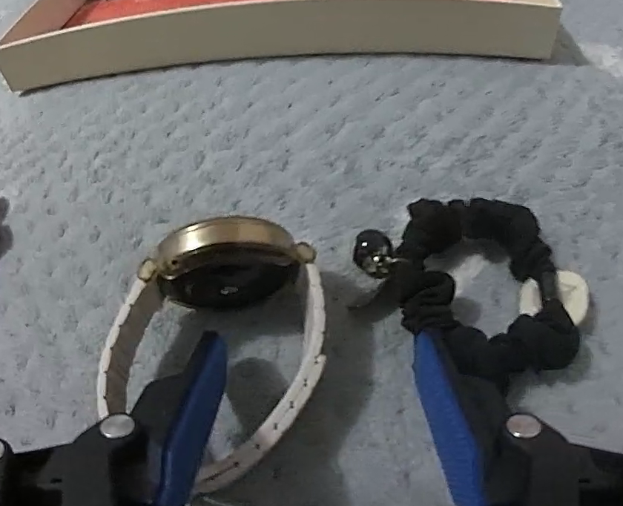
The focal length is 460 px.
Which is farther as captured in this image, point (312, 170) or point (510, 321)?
point (312, 170)

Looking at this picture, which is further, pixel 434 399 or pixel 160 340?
pixel 160 340

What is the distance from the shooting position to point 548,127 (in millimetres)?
182

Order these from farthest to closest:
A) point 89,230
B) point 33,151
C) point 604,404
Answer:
point 33,151 → point 89,230 → point 604,404

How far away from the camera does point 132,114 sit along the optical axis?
0.673ft

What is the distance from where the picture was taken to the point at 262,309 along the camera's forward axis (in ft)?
0.472

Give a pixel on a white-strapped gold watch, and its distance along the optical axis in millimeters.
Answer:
[228, 281], 129 millimeters

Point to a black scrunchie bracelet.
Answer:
(487, 281)

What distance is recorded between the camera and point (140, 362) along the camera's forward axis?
13.4 centimetres

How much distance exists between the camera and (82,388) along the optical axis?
0.423 ft

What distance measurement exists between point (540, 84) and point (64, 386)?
245 mm

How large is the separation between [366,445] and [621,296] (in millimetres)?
101

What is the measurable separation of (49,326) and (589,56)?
0.303 meters

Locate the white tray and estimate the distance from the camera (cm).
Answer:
(286, 32), 20.8 cm

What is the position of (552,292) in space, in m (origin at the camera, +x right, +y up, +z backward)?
(0.076, -0.014, -0.130)

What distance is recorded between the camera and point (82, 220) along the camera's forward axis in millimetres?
168

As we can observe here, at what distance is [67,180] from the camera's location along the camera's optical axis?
0.183 metres

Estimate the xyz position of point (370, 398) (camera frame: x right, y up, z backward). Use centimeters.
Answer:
(1.6, -4.1, -12.5)

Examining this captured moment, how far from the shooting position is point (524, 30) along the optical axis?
0.650ft
